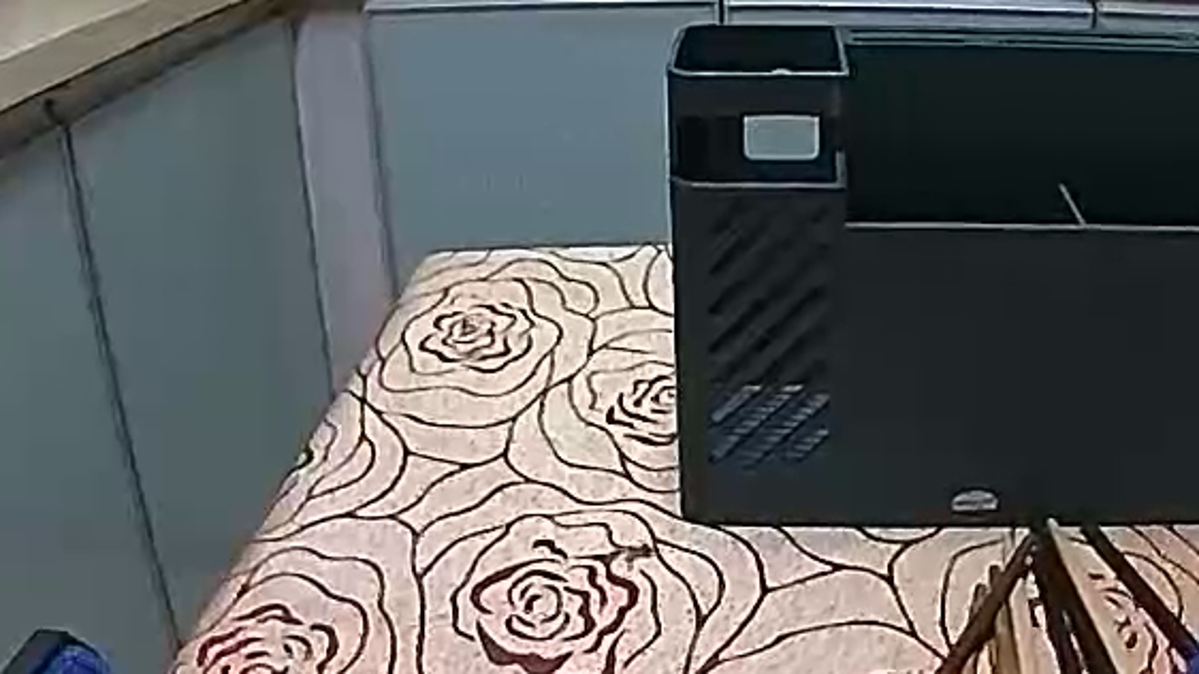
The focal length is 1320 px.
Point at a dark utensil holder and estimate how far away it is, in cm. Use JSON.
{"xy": [965, 269], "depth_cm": 41.4}
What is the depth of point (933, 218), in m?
0.452
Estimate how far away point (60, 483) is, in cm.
90.4
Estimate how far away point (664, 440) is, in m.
0.523
